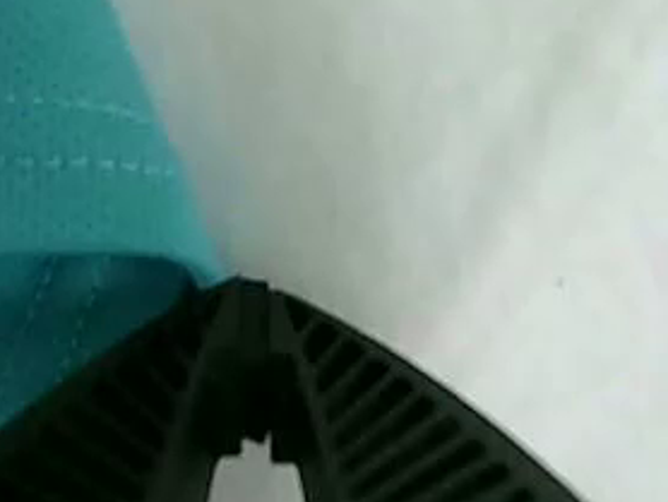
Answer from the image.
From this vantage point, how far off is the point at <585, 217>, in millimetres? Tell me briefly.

The range from the camera to the point at <585, 217> is 120 millimetres.

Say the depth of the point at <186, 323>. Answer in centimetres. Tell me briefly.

Looking through the camera, the point at <186, 323> is about 11.6 centimetres away.

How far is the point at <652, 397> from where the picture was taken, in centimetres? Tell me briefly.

Relative to the camera, the point at <652, 397> sits at a depth of 12.4 centimetres.

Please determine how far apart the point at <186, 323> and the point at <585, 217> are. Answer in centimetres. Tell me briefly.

The point at <186, 323> and the point at <585, 217> are 4.5 centimetres apart.

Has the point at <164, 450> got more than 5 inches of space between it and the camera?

no

